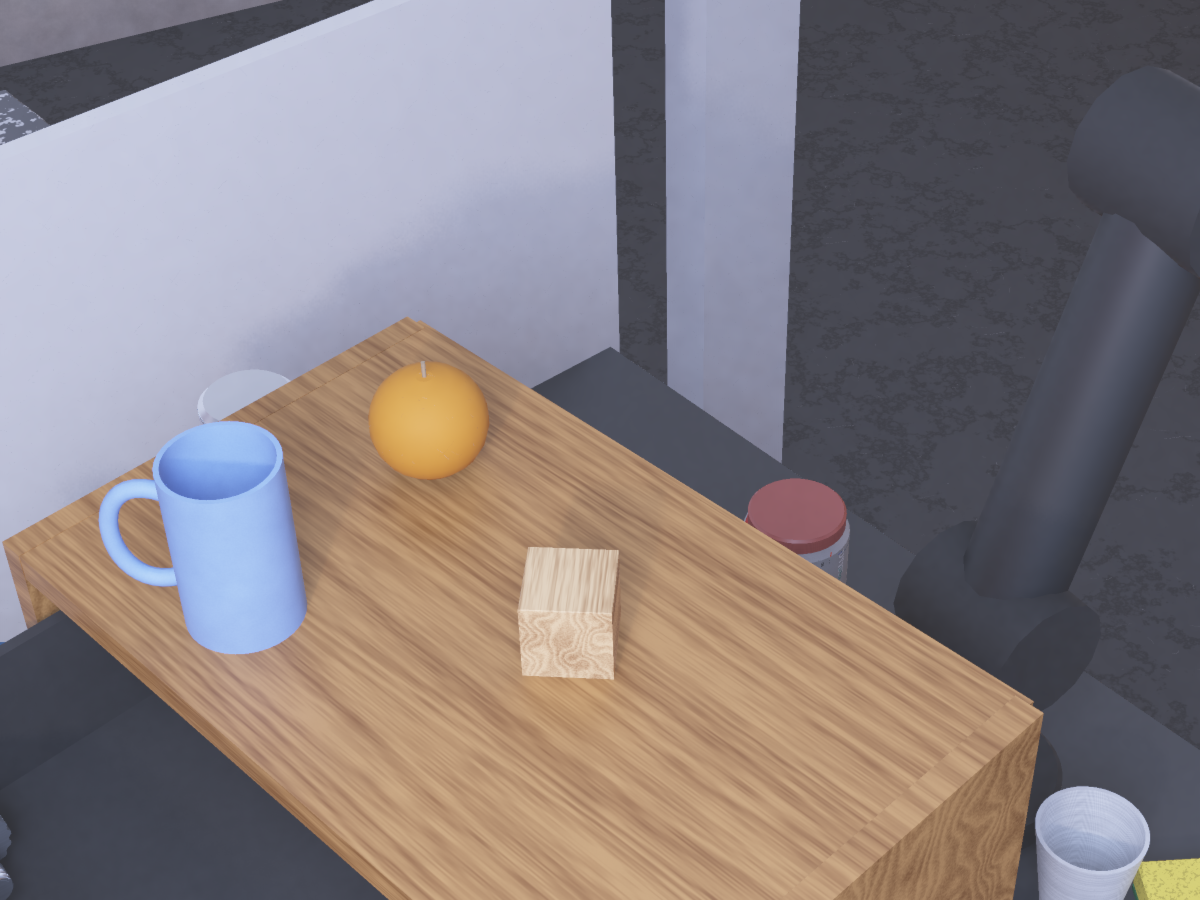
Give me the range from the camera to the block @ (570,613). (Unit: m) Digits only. 1.02
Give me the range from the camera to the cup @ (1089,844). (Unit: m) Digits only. 1.47
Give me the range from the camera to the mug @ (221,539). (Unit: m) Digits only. 1.02
